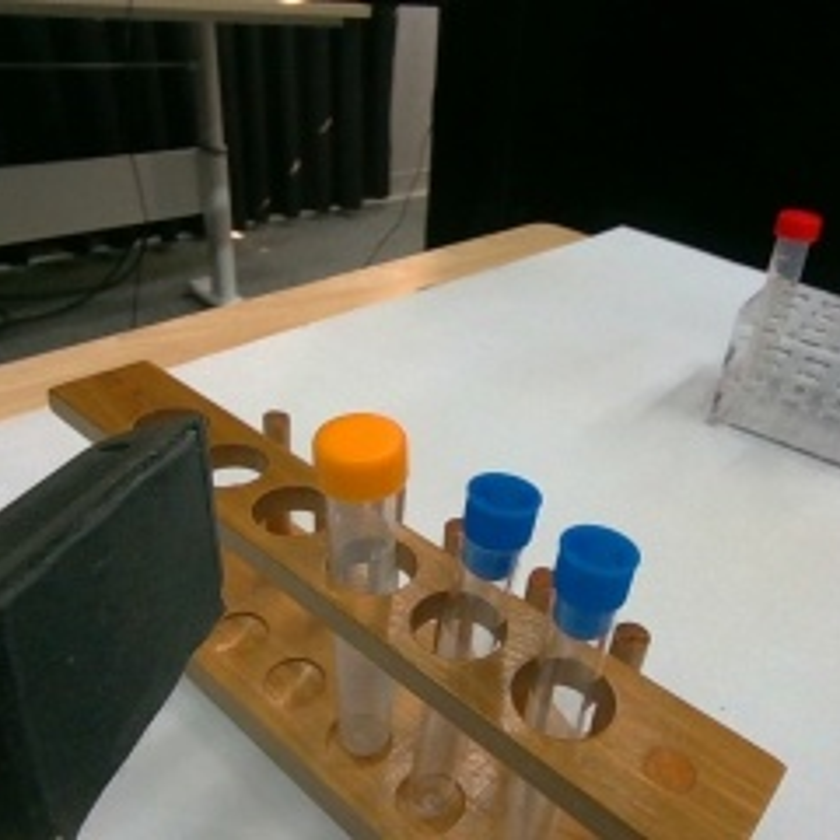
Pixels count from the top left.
The real width of the orange cap at pixel x=362, y=449 is roughly 20 mm.
The distance between the lens and the orange cap at pixel x=362, y=449 is 166 mm.
The estimated depth of the wooden tube rack from the camera is 151 mm.
